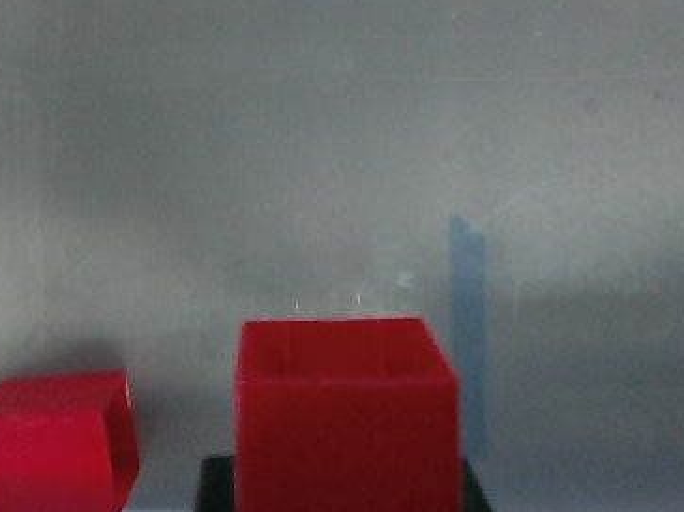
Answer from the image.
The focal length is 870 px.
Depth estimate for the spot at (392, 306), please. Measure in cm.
24.8 centimeters.

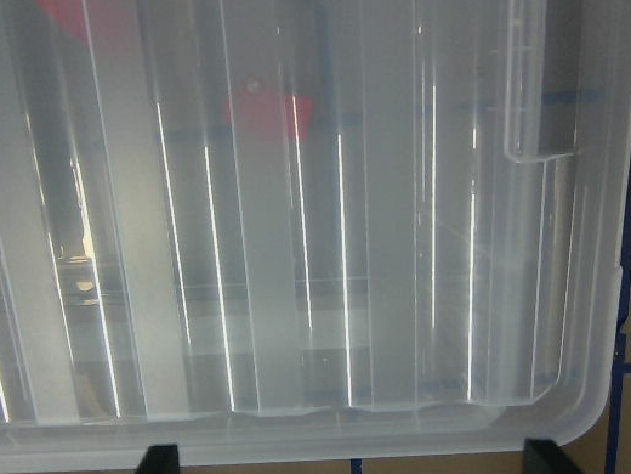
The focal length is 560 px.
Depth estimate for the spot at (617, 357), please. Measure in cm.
49.5 centimeters.

